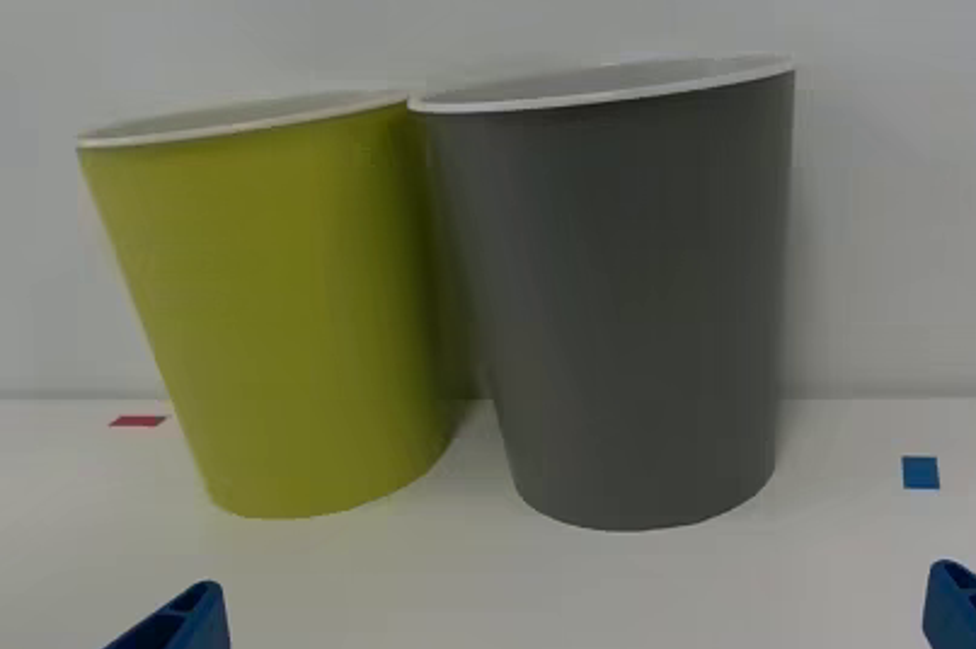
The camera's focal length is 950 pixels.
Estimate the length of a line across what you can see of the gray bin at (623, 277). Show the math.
Real size: about 15.9 cm
Edges: (476, 320), (780, 275)
Apparent size = sqrt((780 - 476)^2 + (320 - 275)^2) = 307 px
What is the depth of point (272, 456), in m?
0.54
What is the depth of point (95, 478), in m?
0.64
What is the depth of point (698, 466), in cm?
49.3
